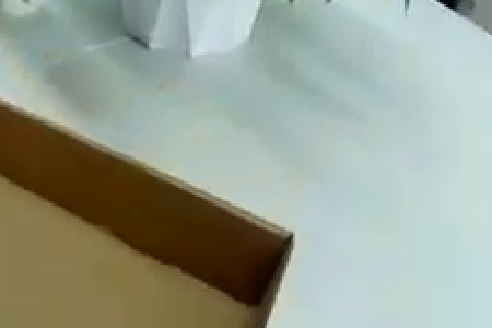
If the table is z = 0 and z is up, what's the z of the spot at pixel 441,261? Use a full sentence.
The spot at pixel 441,261 is 0.0 centimeters above the table.
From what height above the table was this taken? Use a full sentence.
The camera is 22.6 centimeters above the table.
